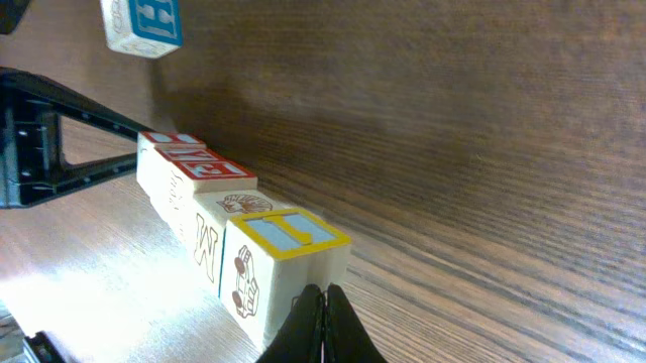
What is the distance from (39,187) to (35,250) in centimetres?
38.9

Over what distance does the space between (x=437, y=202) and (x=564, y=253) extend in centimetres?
4.2

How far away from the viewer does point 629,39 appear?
87 mm

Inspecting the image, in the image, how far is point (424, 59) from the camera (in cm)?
11.9

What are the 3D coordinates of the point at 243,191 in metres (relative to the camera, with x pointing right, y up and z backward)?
(-0.033, -0.005, -0.142)

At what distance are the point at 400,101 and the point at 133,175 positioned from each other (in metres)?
0.224

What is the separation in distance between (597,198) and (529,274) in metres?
0.031

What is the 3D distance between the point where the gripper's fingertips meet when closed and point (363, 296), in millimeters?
58

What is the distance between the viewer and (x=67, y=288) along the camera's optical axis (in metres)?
0.396

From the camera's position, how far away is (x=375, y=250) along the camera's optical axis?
14.1cm

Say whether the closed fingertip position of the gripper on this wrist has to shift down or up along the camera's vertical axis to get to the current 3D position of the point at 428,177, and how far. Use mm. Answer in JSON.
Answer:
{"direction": "up", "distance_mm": 36}

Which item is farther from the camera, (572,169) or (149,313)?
(149,313)

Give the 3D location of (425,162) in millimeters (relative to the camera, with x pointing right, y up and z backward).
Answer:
(40, 7, -124)

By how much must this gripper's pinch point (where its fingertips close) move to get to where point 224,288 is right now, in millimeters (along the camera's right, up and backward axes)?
(-30, 0, -10)

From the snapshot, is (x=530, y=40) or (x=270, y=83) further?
(x=270, y=83)

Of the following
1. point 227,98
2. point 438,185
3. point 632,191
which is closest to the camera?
point 632,191

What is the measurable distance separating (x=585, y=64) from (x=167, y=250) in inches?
10.14

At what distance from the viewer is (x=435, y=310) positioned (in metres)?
0.128

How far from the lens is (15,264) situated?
1.754ft

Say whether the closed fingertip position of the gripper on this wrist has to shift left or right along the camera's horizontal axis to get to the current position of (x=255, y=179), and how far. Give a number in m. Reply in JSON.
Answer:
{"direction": "left", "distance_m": 0.029}

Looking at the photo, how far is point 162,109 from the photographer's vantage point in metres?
0.224

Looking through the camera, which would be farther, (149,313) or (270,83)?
(149,313)

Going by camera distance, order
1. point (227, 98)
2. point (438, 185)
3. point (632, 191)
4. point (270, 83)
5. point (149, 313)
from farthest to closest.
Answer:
point (149, 313), point (227, 98), point (270, 83), point (438, 185), point (632, 191)

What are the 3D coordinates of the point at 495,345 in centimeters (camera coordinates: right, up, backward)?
(6.3, -5.9, -11.7)

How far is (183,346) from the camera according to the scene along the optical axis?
24.8 cm

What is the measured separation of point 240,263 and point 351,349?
0.157 feet

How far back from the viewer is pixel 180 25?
199 millimetres
